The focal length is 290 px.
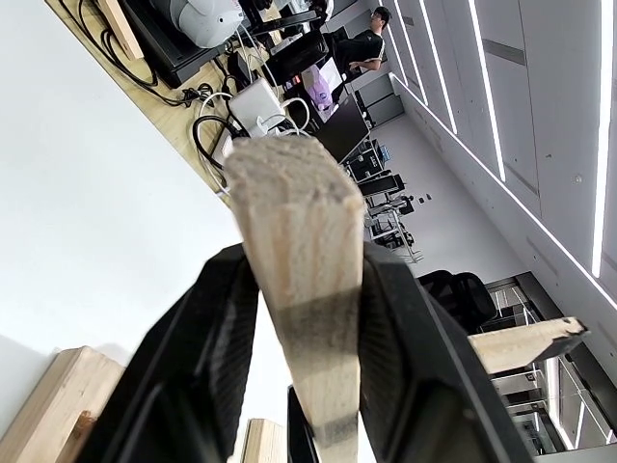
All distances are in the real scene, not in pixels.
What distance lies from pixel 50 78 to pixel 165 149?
0.121 m

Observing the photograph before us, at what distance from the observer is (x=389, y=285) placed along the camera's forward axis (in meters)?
0.066

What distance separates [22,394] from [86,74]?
0.287m

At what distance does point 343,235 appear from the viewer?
0.063 m

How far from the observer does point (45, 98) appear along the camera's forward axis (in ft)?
0.787

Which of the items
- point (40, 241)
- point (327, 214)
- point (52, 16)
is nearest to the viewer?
point (327, 214)

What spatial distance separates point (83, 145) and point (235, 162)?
26.7 cm

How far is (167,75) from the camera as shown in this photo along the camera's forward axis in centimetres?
40.7

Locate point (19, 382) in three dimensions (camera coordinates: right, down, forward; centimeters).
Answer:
(-16.0, 8.0, 16.0)

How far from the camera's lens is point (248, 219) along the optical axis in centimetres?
6.0

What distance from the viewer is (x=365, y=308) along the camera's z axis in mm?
71

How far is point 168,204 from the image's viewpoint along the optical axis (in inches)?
12.62

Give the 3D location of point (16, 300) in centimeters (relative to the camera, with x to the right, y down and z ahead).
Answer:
(-17.4, 3.7, 17.4)

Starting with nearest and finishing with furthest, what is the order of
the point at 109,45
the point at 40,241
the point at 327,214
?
the point at 327,214, the point at 40,241, the point at 109,45

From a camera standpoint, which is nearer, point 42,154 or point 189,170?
point 42,154

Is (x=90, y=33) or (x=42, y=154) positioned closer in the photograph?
(x=42, y=154)

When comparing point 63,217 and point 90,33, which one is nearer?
point 63,217

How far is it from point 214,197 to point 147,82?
16.7cm

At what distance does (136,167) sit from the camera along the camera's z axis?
30.1cm

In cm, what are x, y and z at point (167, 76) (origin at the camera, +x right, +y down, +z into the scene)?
(-19.3, -22.5, 40.7)

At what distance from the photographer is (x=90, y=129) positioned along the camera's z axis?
10.57 inches

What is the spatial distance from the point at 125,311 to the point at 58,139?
0.151 metres

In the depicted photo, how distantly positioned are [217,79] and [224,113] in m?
0.098
